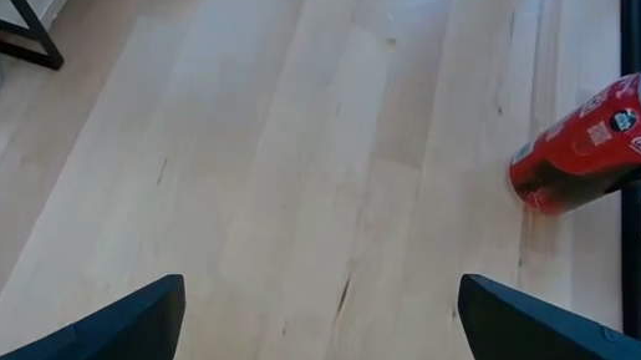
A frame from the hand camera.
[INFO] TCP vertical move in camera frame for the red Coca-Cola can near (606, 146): up
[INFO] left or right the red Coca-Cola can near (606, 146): right
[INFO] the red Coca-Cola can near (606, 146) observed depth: 26.0 centimetres
